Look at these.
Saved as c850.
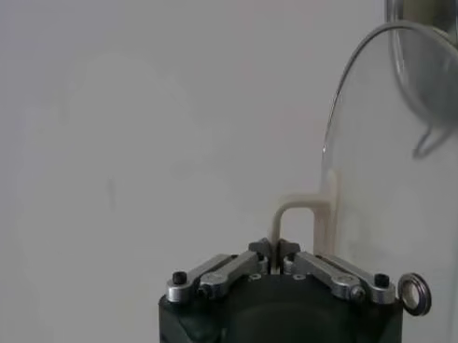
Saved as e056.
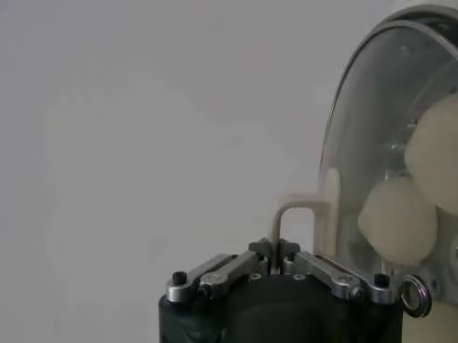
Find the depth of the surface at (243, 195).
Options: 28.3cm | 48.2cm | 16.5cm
48.2cm
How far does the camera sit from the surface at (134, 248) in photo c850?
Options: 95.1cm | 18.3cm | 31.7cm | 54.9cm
54.9cm
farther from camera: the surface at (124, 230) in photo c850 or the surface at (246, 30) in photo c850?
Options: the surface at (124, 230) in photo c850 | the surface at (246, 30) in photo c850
the surface at (124, 230) in photo c850
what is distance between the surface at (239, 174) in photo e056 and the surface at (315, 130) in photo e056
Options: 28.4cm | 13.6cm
13.6cm
